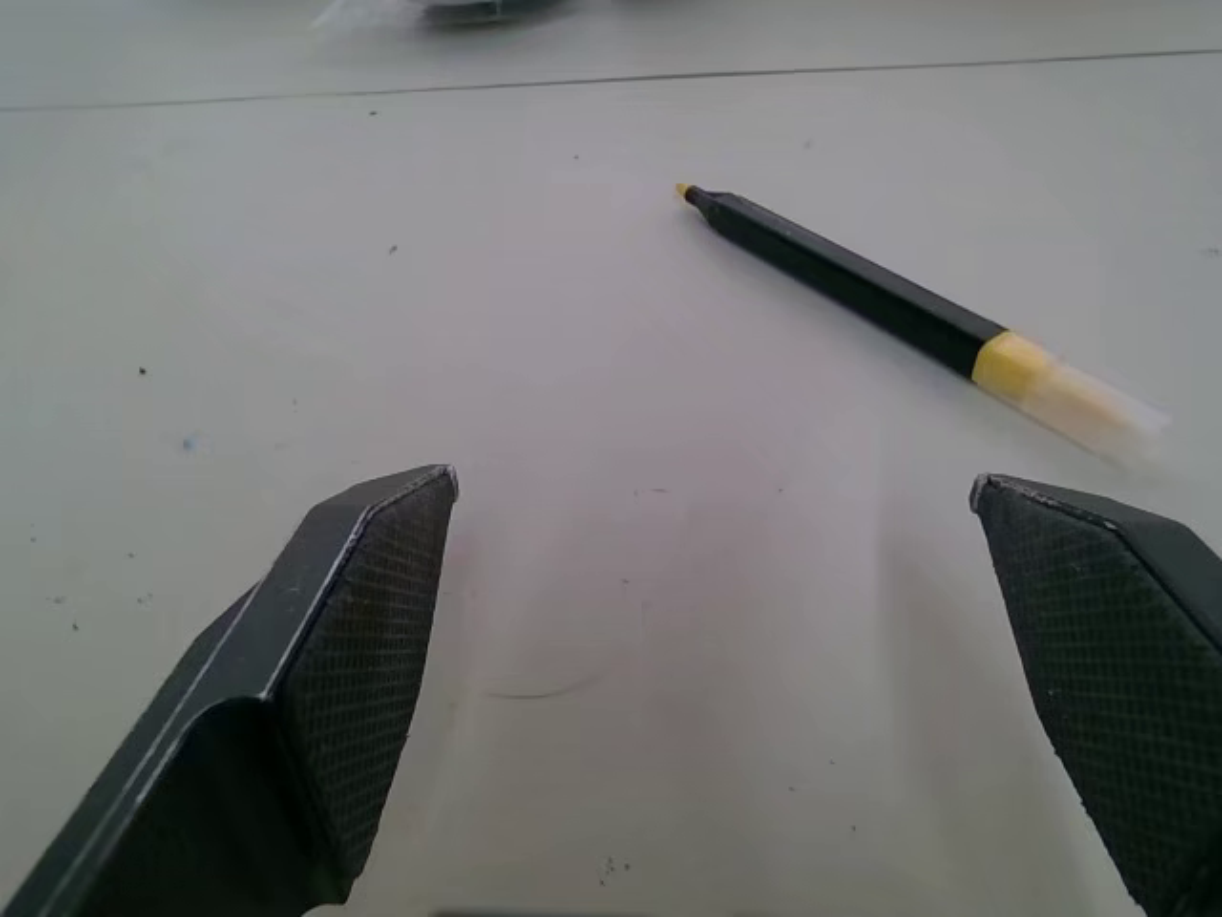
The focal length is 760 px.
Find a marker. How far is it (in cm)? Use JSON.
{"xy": [1007, 363], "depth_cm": 15.1}
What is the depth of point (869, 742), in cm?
10.9
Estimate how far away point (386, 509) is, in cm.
7.8
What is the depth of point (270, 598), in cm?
6.5
